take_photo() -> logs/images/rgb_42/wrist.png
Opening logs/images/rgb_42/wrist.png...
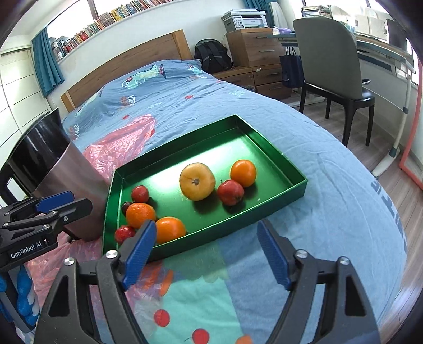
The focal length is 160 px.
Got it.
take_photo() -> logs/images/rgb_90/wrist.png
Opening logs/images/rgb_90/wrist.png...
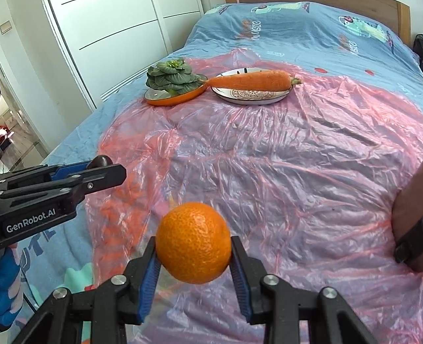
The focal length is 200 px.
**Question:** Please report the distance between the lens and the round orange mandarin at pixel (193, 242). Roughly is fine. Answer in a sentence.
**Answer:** The camera sees the round orange mandarin at pixel (193, 242) at a depth of 91 mm.

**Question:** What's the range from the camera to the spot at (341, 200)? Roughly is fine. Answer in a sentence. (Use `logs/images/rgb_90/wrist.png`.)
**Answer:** Seen from the camera, the spot at (341, 200) lies at a depth of 211 mm.

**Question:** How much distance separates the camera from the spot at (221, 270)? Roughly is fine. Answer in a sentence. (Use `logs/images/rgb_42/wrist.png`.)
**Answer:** The spot at (221, 270) appears at a camera distance of 161 mm.

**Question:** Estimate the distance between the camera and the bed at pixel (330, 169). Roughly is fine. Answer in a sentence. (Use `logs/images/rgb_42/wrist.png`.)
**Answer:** The estimated depth of the bed at pixel (330, 169) from the camera is 192 mm.

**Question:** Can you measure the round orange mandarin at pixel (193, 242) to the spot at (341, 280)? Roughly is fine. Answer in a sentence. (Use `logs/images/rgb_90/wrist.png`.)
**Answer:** The distance from the round orange mandarin at pixel (193, 242) to the spot at (341, 280) is 165 mm.

